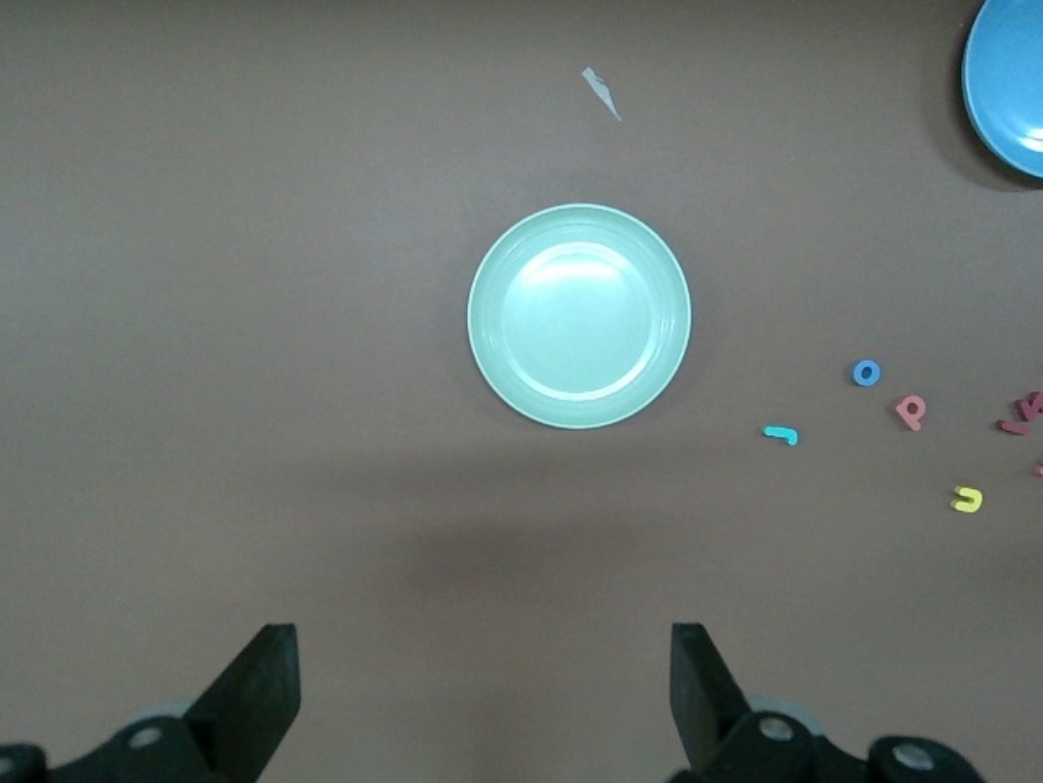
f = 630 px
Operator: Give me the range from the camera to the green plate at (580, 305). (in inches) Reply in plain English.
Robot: The green plate at (580, 305) lies at roughly 22.7 in from the camera.
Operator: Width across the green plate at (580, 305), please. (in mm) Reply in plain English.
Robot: The green plate at (580, 305) is roughly 197 mm across.
